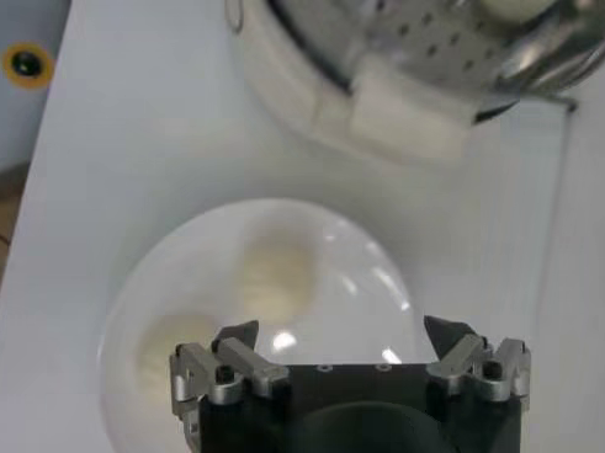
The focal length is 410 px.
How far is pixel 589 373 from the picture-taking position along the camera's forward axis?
495 mm

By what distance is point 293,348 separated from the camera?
0.41 m

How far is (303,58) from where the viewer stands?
0.28 m

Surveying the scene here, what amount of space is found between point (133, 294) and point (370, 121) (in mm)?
254

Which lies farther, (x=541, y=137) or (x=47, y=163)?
(x=541, y=137)

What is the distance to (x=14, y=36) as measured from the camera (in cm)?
79.6

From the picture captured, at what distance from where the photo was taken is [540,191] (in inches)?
20.20

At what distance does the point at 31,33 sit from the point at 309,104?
77.3 centimetres

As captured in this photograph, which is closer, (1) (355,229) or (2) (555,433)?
(1) (355,229)

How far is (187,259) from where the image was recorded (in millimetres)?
377

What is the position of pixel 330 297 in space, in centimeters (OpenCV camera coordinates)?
(3.0, 7.4, 42.5)

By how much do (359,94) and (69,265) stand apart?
29.2 centimetres

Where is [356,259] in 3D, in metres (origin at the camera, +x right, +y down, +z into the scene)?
(0.058, 0.034, 0.425)

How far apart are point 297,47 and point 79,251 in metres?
0.26

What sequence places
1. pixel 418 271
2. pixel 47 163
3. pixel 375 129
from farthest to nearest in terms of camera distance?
1. pixel 418 271
2. pixel 47 163
3. pixel 375 129

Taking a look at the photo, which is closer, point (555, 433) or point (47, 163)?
point (47, 163)

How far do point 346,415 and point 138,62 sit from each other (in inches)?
14.56

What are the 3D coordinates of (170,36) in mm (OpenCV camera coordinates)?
(-124, -180, 393)

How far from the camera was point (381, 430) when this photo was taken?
0.412 feet

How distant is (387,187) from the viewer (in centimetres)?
45.2

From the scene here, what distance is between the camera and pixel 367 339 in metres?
0.43

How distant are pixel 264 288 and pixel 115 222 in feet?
0.49

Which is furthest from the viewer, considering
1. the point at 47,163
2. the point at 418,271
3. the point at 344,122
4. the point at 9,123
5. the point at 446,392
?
the point at 9,123
